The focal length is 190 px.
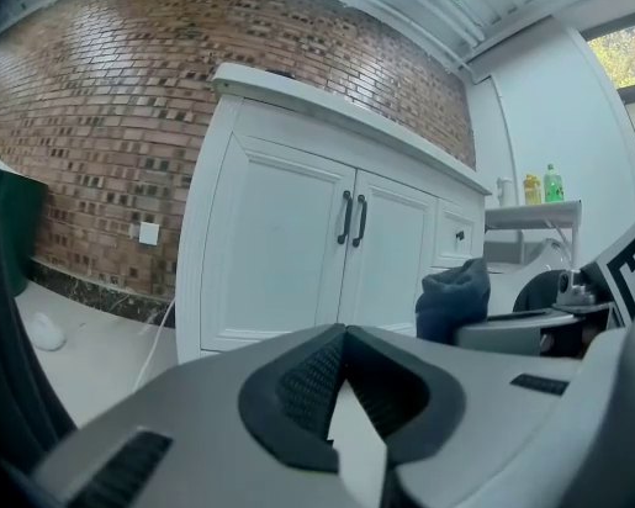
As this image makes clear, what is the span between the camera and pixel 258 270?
1.269 ft

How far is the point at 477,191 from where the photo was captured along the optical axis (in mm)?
588

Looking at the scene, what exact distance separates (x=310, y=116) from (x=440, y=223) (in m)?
0.510

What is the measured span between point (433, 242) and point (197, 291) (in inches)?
25.11

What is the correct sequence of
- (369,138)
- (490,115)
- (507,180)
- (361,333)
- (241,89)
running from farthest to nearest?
1. (490,115)
2. (507,180)
3. (369,138)
4. (241,89)
5. (361,333)

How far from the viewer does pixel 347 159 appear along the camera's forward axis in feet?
1.362

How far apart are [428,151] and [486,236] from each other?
4.179 feet

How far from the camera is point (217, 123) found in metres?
0.323

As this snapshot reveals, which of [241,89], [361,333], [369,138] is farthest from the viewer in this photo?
[369,138]

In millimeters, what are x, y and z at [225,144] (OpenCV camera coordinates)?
(-200, -222, 336)

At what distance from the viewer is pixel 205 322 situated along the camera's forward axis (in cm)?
35.9

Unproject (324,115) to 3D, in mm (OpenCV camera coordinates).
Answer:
(9, -323, 366)

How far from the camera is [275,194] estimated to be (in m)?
0.382

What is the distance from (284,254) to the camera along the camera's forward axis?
39.9cm

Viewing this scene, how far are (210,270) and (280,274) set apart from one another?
0.470 feet

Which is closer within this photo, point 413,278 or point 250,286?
point 250,286

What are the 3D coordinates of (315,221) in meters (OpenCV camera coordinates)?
(-0.006, -0.073, 0.412)

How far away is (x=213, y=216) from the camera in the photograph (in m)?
0.349

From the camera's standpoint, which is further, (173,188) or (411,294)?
(173,188)

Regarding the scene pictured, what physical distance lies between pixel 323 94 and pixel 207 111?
0.731 metres

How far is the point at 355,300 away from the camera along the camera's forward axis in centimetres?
45.3

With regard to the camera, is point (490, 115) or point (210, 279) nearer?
point (210, 279)

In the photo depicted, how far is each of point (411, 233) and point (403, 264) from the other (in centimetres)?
9.3
